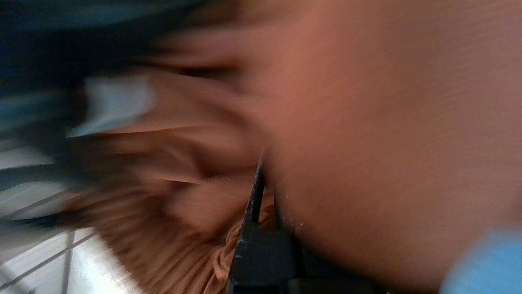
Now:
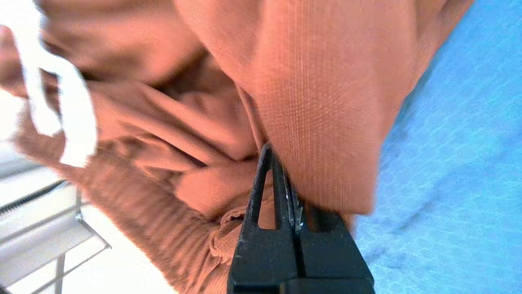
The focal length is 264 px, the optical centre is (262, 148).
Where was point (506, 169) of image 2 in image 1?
out of view
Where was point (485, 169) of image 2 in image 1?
out of view
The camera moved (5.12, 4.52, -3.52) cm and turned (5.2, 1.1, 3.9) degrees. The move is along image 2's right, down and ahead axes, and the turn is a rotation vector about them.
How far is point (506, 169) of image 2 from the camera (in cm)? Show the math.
Same point in image 1: out of view, so can't triangulate
Depth ≈ 12.2 cm
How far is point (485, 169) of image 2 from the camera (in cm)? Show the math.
Same point in image 1: out of view, so can't triangulate
Depth ≈ 12.5 cm
